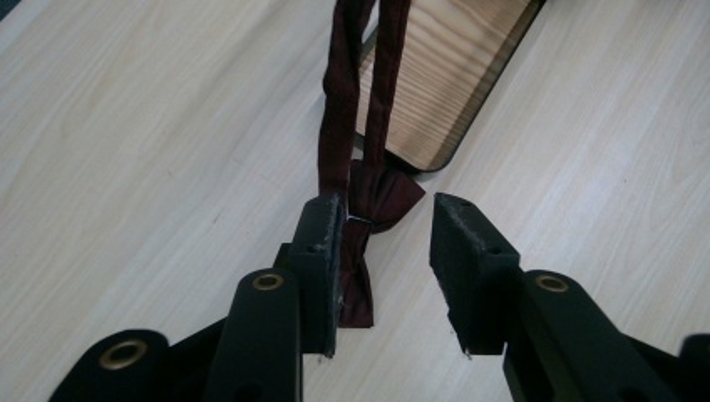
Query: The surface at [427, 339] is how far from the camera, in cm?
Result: 25.6 centimetres
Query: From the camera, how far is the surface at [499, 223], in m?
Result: 0.272 metres
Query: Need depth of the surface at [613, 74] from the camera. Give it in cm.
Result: 29.5 centimetres
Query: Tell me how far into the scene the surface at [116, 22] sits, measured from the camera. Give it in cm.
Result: 30.4 centimetres
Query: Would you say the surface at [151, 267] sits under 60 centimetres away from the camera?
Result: yes
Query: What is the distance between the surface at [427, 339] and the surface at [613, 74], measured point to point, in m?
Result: 0.260 metres
